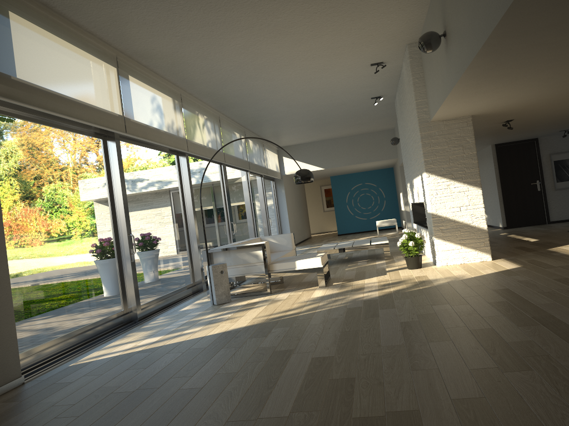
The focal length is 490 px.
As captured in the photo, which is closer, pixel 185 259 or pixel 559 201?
pixel 185 259

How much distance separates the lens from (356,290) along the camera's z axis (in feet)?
18.4

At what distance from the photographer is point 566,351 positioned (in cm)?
268

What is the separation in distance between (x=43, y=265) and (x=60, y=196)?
0.71 m

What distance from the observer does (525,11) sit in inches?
115

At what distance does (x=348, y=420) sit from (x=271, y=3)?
4022 mm

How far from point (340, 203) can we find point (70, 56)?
14.0m

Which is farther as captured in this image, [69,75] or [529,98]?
[529,98]

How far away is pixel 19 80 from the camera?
387 centimetres

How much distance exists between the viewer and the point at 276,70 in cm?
709

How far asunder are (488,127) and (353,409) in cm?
686

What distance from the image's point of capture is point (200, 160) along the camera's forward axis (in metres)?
8.04

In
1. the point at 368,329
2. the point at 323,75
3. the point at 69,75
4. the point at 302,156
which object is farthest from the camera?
the point at 302,156

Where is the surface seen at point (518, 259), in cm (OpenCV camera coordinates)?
(298, 68, 628)

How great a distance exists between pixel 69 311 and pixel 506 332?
3.64 meters

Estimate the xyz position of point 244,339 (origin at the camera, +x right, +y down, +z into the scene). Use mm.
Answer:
(-318, 1068, 3948)

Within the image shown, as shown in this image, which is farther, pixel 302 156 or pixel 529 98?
pixel 302 156

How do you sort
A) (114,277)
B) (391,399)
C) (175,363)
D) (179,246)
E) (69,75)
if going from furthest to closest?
(179,246), (114,277), (69,75), (175,363), (391,399)

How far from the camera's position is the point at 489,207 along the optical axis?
12.2m

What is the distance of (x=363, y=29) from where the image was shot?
19.5 ft

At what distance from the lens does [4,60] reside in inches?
147

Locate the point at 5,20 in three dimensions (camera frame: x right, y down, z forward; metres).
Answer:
(-2.16, -1.44, 3.80)

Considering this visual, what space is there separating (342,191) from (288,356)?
48.9ft
